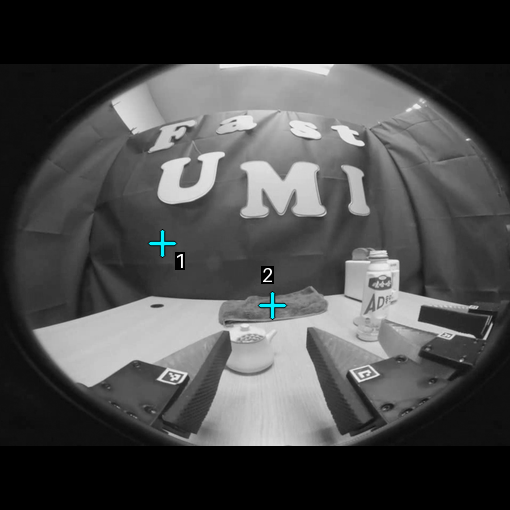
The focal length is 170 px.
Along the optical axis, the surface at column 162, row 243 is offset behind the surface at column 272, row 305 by 194 mm.
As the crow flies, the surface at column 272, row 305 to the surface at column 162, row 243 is 573 mm.
